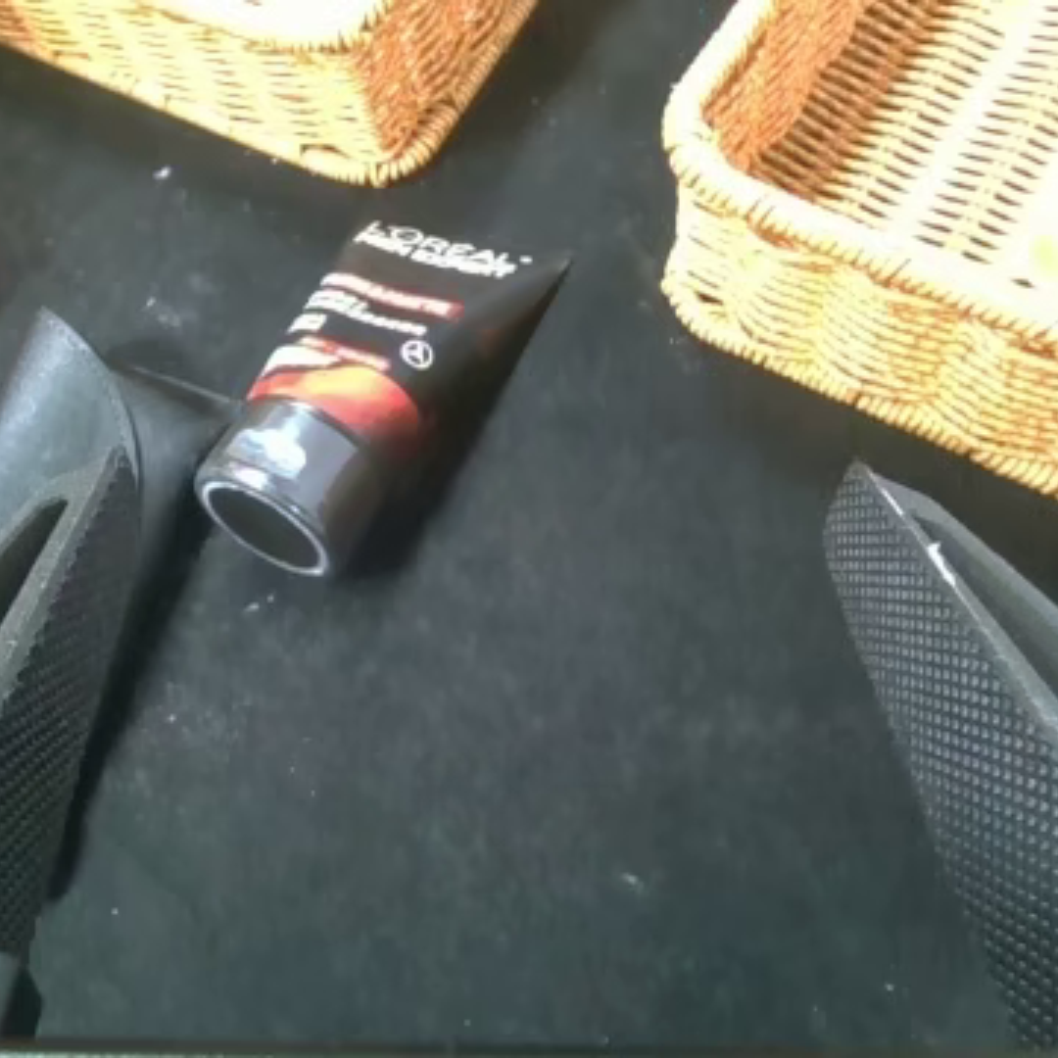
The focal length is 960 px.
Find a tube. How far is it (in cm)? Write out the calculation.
Location: (421, 310)
Edge pixels: (254, 552), (471, 245)
Size in the image = √((471 - 254)² + (552 - 245)²) = 376 px
Real size ≈ 12.2 cm
Distance = focal length × real size / size in the image = 960 × 12.2 / 376 = 31.1 cm
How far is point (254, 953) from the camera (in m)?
0.26
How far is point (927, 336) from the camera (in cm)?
22.6
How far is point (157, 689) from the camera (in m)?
0.29
